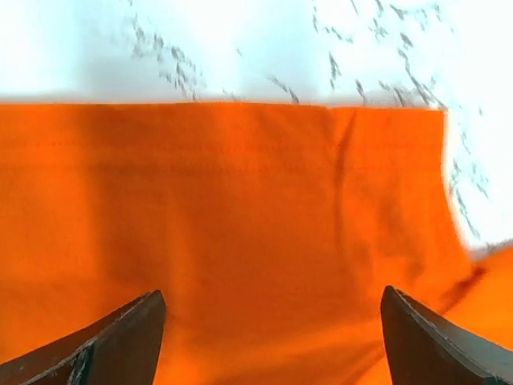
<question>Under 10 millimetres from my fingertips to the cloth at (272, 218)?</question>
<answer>no</answer>
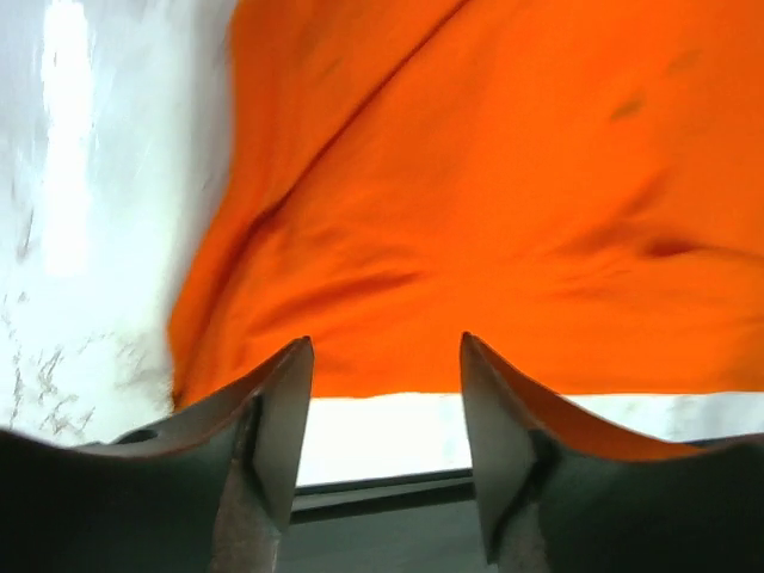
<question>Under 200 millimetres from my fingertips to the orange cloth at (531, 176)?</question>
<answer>yes</answer>
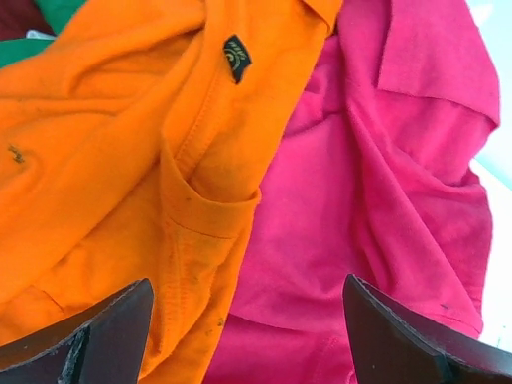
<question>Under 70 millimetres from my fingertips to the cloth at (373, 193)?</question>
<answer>no</answer>
